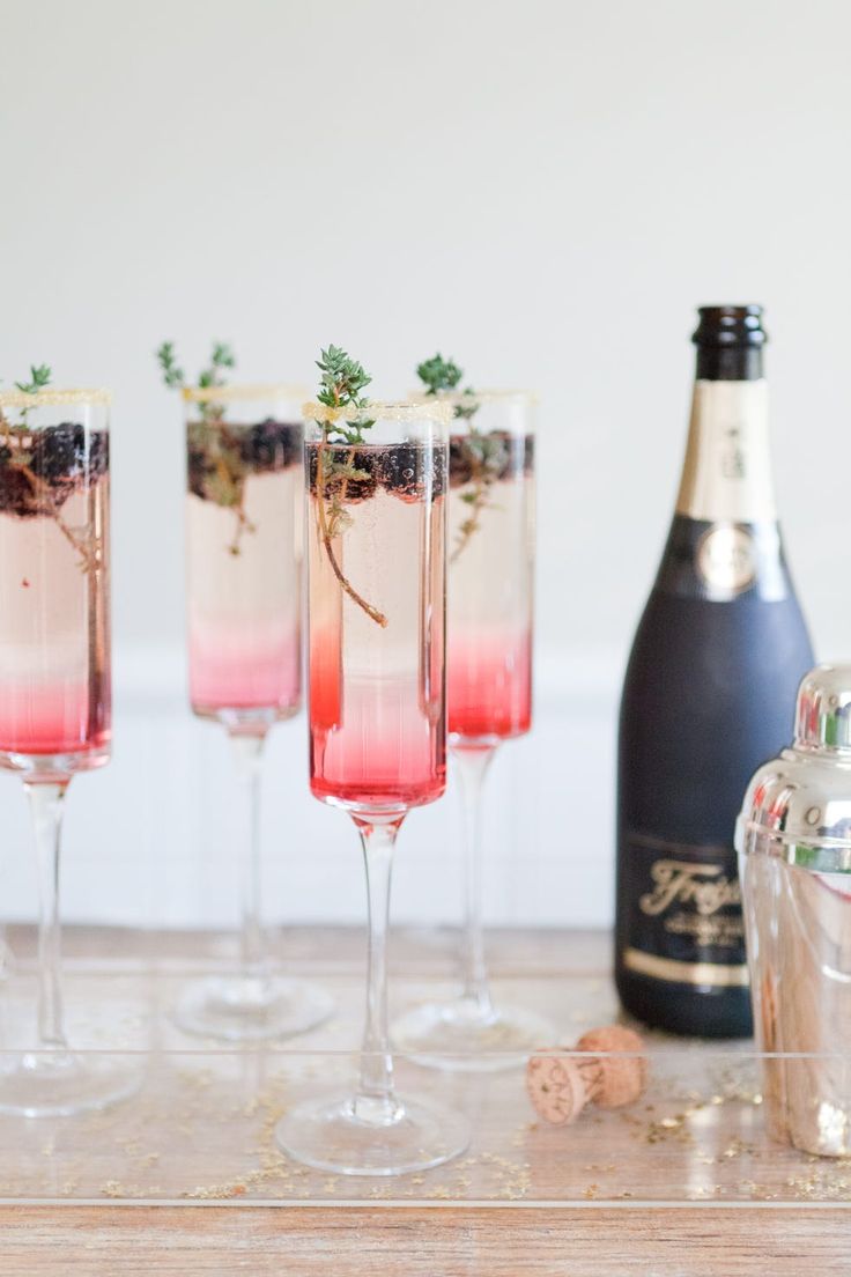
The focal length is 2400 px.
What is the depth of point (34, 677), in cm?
87.5
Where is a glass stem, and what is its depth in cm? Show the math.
Position in the image: (375, 982)
Opposite edges: (375, 1120), (378, 821)
Size in the image = sqrt((378 - 375)**2 + (1120 - 821)**2) = 299 px
Real size ~ 10.6 cm
Depth = focal length * real size / size in the image = 2400 * 10.6 / 299 = 85.1 cm
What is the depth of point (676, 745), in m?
0.972
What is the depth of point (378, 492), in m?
0.806
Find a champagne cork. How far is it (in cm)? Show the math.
Position in the image: (587, 1076)
Opposite edges: (530, 1098), (643, 1048)
Size in the image = sqrt((643 - 530)**2 + (1098 - 1048)**2) = 124 px
Real size ~ 4.5 cm
Depth = focal length * real size / size in the image = 2400 * 4.5 / 124 = 87.1 cm
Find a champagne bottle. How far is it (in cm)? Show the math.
Position in the image: (707, 699)
Opposite edges: (671, 1031), (748, 305)
Size in the image = sqrt((748 - 671)**2 + (1031 - 305)**2) = 730 px
Real size ~ 29.3 cm
Depth = focal length * real size / size in the image = 2400 * 29.3 / 730 = 96.3 cm
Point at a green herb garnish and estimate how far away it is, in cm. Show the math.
Position in the image: (342, 456)
Opposite edges: (337, 346), (375, 622)
Size in the image = sqrt((375 - 337)**2 + (622 - 346)**2) = 279 px
Real size ~ 9.3 cm
Depth = focal length * real size / size in the image = 2400 * 9.3 / 279 = 80.0 cm
